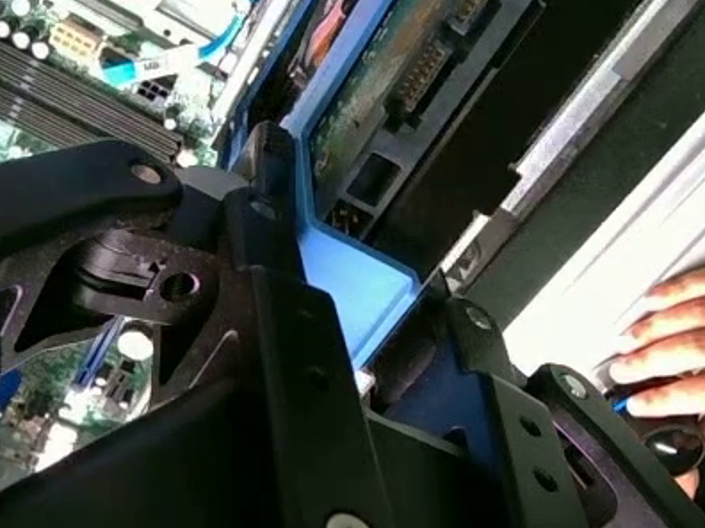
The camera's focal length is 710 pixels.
The nearer to the camera, of point 348,489 and point 570,226, is point 348,489.
Point 123,283 is at a depth of 11 cm.
Comparing how far point 631,342 and point 113,91 are from the camera, the farther is point 631,342.
From where the picture was taken, point 524,328 is about 43 cm away.
The scene depth at point 588,184 is 19 cm.
